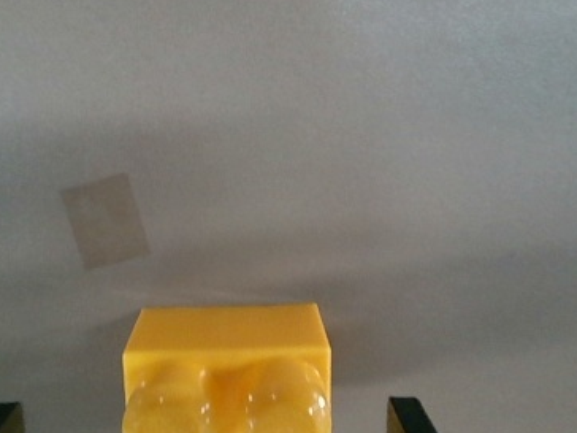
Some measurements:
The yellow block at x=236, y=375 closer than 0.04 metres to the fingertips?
Yes

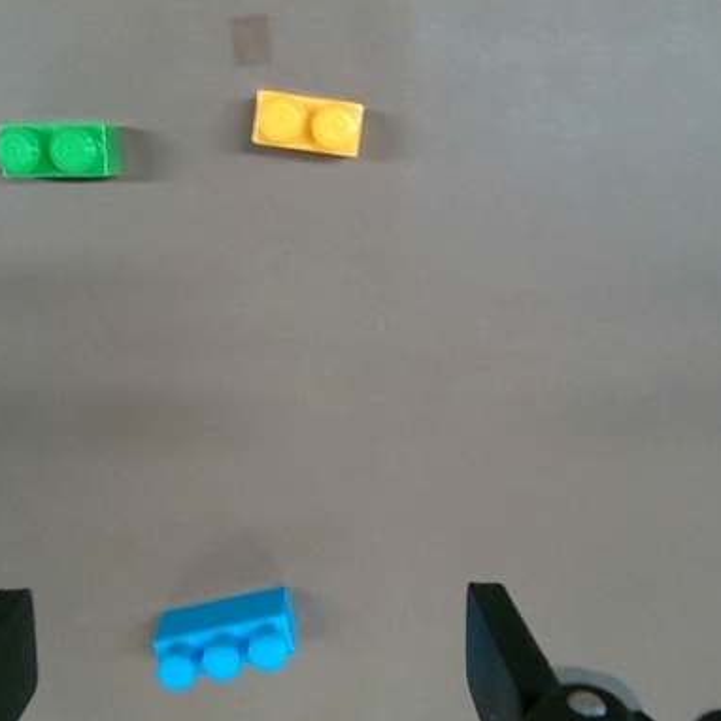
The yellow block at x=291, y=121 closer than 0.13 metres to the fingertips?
No

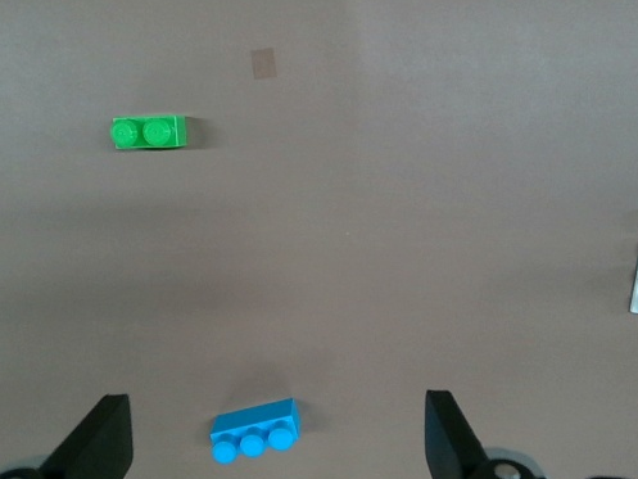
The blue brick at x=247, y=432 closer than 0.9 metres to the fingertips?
Yes

